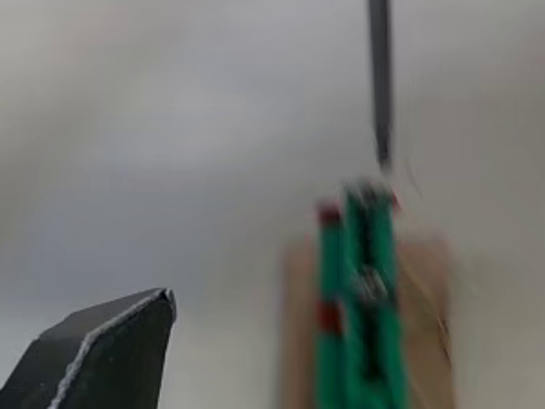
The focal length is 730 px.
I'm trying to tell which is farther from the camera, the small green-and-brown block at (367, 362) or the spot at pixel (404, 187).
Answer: the spot at pixel (404, 187)
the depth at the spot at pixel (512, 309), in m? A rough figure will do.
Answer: 0.12 metres
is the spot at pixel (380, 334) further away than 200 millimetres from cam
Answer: no
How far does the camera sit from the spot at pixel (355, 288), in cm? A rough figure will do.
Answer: 11 centimetres
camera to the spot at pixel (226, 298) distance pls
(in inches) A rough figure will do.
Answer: 5 inches
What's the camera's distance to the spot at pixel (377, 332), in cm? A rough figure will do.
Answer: 11 centimetres
